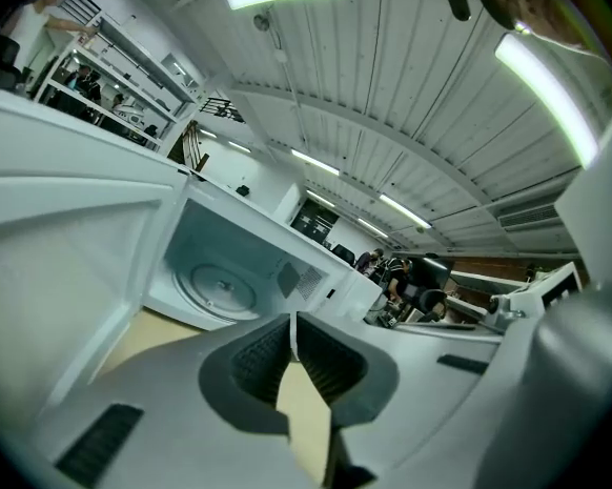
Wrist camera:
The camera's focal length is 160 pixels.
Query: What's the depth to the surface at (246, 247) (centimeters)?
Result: approx. 48.8 centimeters
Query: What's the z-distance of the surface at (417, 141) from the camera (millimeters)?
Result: approx. 1691 millimeters
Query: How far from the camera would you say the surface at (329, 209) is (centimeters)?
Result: approx. 476.6 centimeters
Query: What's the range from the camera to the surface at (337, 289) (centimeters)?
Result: approx. 33.4 centimeters
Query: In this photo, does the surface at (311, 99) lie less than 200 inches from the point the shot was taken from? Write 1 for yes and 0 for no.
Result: 1
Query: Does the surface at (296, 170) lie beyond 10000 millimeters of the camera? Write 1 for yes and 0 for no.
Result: 0
